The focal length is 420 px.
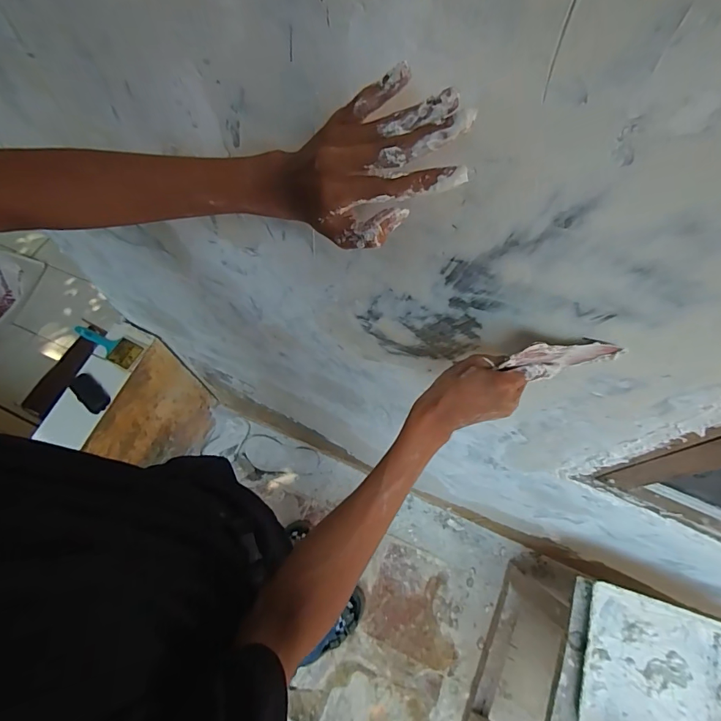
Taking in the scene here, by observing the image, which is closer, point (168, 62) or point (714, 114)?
point (714, 114)

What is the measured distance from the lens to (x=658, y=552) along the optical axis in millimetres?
906

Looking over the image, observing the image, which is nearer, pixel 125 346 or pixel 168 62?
pixel 168 62

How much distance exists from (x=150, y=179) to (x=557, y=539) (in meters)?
1.281

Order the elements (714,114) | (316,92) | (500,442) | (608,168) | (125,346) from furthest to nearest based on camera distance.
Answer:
(125,346), (500,442), (316,92), (608,168), (714,114)

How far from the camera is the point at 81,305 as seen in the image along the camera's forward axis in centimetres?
187.8

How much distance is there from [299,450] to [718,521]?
3.852ft

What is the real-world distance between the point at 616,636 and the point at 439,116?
41.48 inches

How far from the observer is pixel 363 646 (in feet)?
4.343

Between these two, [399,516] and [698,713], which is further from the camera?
[399,516]

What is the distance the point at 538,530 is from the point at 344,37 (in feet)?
4.124

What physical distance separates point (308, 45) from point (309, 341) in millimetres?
474

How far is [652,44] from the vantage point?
0.214m

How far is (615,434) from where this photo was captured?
569 mm

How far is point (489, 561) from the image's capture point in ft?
4.659

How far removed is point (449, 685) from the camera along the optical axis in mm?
1299

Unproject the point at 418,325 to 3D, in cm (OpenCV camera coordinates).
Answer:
(7.5, -4.5, 53.6)

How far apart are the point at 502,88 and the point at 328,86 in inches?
4.97

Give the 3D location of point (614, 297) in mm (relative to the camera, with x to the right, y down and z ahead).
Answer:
(220, -55, 366)

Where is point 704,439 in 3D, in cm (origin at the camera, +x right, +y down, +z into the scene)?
(40.7, 9.3, 49.7)

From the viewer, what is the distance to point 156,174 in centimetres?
34.4

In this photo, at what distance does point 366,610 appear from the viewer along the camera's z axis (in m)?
1.359

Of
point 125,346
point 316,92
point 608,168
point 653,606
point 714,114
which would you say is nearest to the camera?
point 714,114
